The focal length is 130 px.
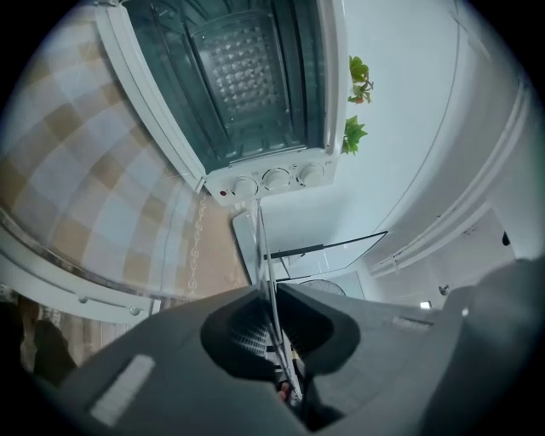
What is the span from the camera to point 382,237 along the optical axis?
87.4cm

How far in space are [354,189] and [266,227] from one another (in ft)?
2.554

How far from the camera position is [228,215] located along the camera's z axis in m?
0.355

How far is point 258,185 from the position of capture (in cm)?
22.9

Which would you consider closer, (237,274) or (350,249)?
(237,274)

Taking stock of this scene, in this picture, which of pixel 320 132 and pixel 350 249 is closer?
pixel 320 132

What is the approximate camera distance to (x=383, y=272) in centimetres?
199.8

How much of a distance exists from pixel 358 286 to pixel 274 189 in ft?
10.553

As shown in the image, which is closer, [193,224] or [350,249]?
[193,224]

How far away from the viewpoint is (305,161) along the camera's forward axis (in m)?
0.196

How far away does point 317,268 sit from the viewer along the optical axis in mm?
1404

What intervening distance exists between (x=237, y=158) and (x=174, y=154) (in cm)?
10.4

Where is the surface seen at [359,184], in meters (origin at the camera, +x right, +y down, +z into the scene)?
(0.622, -0.249, 0.797)

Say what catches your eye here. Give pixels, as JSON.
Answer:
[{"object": "wire rack", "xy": [266, 273]}, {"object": "oven", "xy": [248, 93]}]

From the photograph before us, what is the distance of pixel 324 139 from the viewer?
6.91 inches

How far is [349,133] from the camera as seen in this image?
9.04 inches

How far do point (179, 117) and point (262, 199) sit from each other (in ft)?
2.324

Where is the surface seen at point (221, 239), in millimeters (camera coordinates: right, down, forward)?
(-120, 49, 287)
